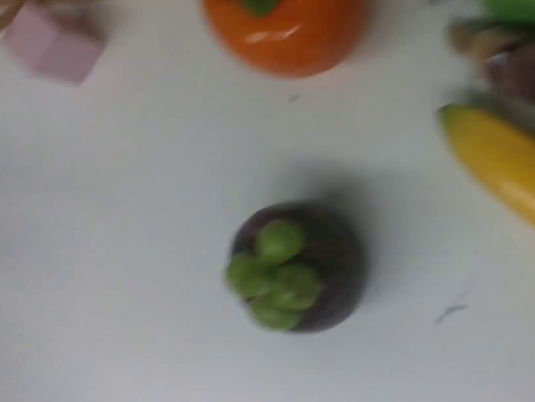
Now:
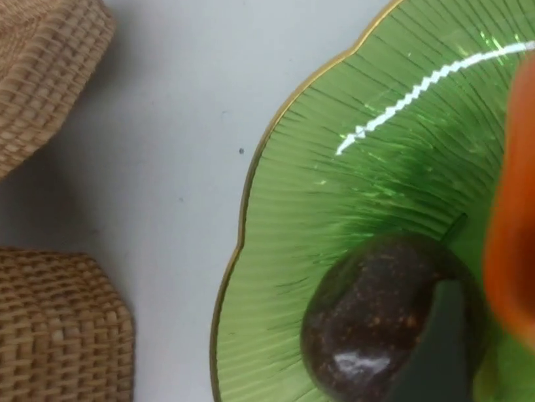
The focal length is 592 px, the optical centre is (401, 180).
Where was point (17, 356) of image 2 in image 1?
out of view
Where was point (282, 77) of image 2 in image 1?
out of view
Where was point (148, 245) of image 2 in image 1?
out of view
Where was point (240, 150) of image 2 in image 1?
out of view
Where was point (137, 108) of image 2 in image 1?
out of view
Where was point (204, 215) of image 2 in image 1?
out of view
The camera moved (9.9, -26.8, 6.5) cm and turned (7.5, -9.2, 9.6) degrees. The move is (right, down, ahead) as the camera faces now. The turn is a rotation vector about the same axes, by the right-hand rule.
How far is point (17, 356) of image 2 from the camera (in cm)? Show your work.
In image 1: out of view, so can't triangulate
Estimated depth: about 27.0 cm
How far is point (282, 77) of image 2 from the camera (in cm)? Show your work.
In image 1: out of view, so can't triangulate
Estimated depth: about 30.9 cm
